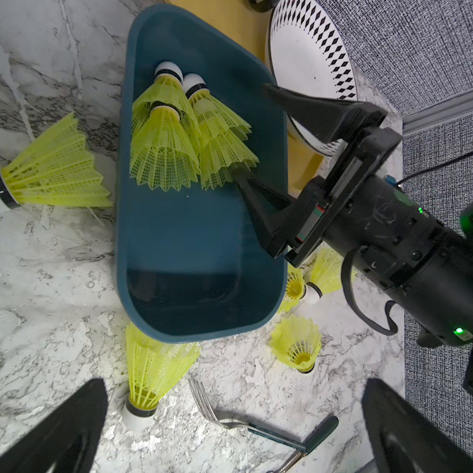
If a gripper meant to grasp the rightmost of the corner shuttlecock seen at (223, 129) or the neon yellow shuttlecock seen at (297, 337) in the image slipped onto the other one, which did it end up grasping? -> the corner shuttlecock
Tapping the corner shuttlecock seen at (223, 129) on its right side as the camera sees it: will that move the corner shuttlecock seen at (223, 129) away from the neon yellow shuttlecock seen at (297, 337)? -> yes
Suppose you tipped the photo onto its side so its top edge faced right. Which of the neon yellow shuttlecock seen at (297, 337) or the corner shuttlecock seen at (223, 129) would sit nearer the left edge? -> the neon yellow shuttlecock
